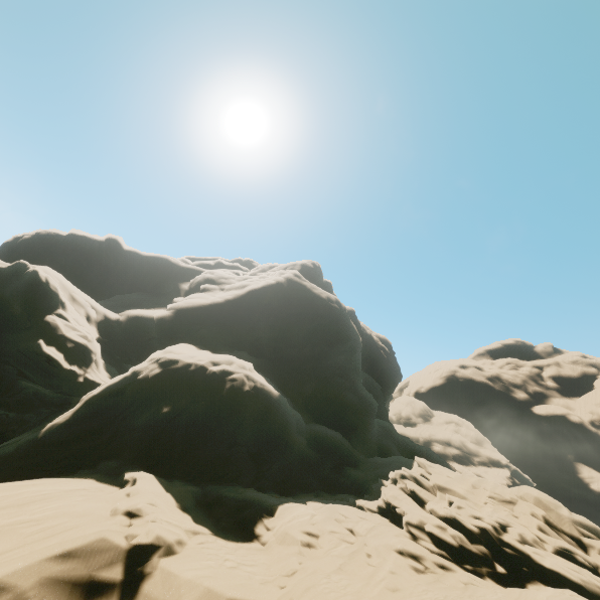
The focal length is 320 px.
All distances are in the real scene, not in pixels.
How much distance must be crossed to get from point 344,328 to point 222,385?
843 inches

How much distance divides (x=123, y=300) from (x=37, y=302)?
674 inches

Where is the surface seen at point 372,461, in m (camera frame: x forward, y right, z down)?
(26.16, 5.87, 13.01)

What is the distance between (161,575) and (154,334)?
21.9 metres

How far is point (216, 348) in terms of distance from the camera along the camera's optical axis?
27.4 metres

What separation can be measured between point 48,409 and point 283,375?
1738 centimetres

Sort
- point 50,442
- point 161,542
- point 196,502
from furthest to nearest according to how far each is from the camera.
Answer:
point 50,442
point 196,502
point 161,542

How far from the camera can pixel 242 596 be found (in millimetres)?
8853

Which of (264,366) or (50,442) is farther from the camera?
(264,366)

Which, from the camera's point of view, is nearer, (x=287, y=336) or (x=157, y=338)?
(x=157, y=338)

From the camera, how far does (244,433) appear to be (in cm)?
1851

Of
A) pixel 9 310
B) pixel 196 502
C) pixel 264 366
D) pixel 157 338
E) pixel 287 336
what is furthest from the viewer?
pixel 287 336

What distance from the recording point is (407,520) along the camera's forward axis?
511 inches

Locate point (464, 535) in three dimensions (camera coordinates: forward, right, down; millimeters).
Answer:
(12694, 6378, 9120)

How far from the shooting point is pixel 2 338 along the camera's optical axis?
1691cm

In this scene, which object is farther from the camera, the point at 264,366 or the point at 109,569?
the point at 264,366

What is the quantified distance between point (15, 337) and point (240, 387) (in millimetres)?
12067

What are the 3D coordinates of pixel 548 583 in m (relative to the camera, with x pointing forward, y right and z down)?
(10.94, 8.25, 9.43)

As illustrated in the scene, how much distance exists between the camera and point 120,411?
17004 millimetres

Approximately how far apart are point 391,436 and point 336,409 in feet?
40.2

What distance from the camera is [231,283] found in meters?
39.5

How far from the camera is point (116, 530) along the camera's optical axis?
32.4 ft

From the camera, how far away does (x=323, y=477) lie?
22.8m
